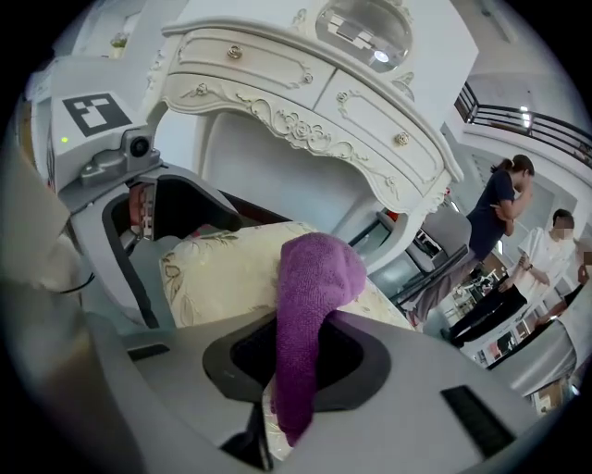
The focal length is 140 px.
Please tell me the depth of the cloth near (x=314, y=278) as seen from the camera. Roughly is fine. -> 10cm
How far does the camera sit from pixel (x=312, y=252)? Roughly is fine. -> 11cm
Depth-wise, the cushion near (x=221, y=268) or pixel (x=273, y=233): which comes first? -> the cushion near (x=221, y=268)
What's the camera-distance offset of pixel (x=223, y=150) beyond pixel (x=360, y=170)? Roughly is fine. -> 31cm
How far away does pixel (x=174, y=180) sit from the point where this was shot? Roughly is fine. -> 10cm
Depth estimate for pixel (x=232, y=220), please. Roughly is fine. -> 14cm
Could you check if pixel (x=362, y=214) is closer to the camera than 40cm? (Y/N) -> N
